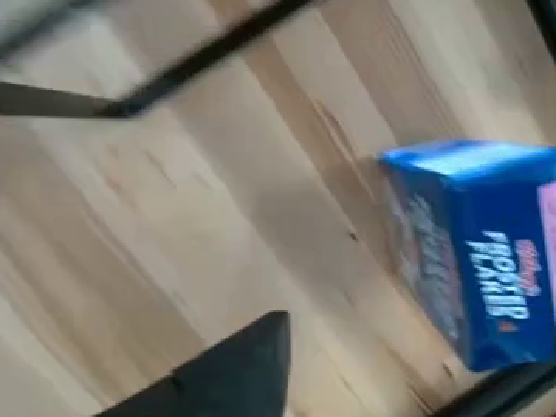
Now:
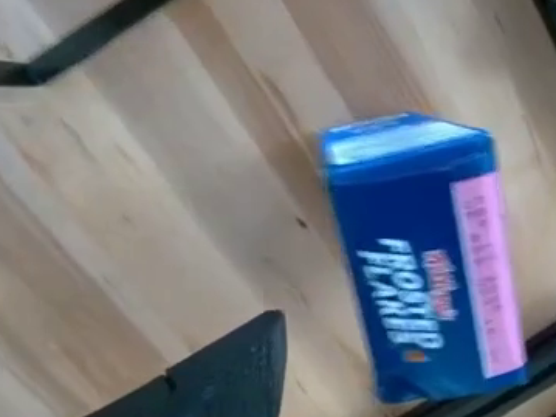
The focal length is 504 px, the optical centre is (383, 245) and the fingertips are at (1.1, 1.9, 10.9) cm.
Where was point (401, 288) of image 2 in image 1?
[499, 270]
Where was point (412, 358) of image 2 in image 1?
[504, 328]
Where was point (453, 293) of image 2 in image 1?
[537, 274]
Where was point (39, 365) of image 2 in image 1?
[108, 375]
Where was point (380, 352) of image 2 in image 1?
[479, 324]
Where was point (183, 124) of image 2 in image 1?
[252, 152]
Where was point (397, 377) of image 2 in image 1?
[489, 346]
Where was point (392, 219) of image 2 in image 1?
[494, 216]
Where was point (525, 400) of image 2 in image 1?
[549, 390]
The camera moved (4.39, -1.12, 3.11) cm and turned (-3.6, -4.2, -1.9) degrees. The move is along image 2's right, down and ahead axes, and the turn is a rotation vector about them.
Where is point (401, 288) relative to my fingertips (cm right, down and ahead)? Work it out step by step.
Same point in image 1: (499, 270)
Lens distortion: small
With the camera's turn undone = (499, 270) rotated by (3.6, 4.2, 1.9) degrees = (538, 243)
Disparity in x = 538 − 401 = 137 px
Pixels from centre = 538 − 383 = 155 px
Depth = (focal length × move right − pixels from centre × move ahead) ÷ disparity = (504 × 4.39 − 155 × 3.11) ÷ 137 = (2212.56 − 482.05) ÷ 137 = 1730.51 ÷ 137 = 12.6 cm
Right of the camera = (x − centre x) × depth ÷ focal length = (401 − 383) × 12.6 ÷ 504 = 0.4 cm
Down from the camera = (y − centre y) × depth ÷ focal length = (288 − 245) × 12.6 ÷ 504 = 1.1 cm
Offset = (right, down, depth) − fingertips = (0.4, 1.1, 12.6) − (1.1, 1.9, 10.9) = (-0.7, -0.8, 1.7) cm
Between the fingers? no
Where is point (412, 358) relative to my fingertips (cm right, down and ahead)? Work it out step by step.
Same point in image 1: (504, 328)
Lens distortion: small
With the camera's turn undone = (504, 328) rotated by (3.6, 4.2, 1.9) degrees = (540, 302)
Disparity in x = 540 − 412 = 128 px
Pixels from centre = 540 − 383 = 157 px
Depth = (focal length × move right − pixels from centre × move ahead) ÷ disparity = (504 × 4.39 − 157 × 3.11) ÷ 128 = (2212.56 − 488.27) ÷ 128 = 1724.29 ÷ 128 = 13.5 cm
Right of the camera = (x − centre x) × depth ÷ focal length = (412 − 383) × 13.5 ÷ 504 = 0.8 cm
Down from the camera = (y − centre y) × depth ÷ focal length = (358 − 245) × 13.5 ÷ 504 = 3.0 cm
Offset = (right, down, depth) − fingertips = (0.8, 3.0, 13.5) − (1.1, 1.9, 10.9) = (-0.3, 1.1, 2.6) cm
Between the fingers? no
